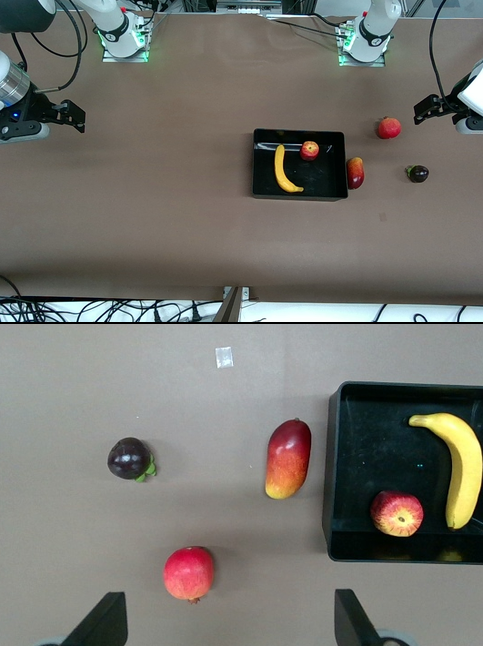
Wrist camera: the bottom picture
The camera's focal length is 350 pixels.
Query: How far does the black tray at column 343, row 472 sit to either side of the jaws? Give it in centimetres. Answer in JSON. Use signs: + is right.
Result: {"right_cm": 15.1}
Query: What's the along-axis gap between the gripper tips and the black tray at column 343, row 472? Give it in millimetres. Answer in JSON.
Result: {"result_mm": 401}
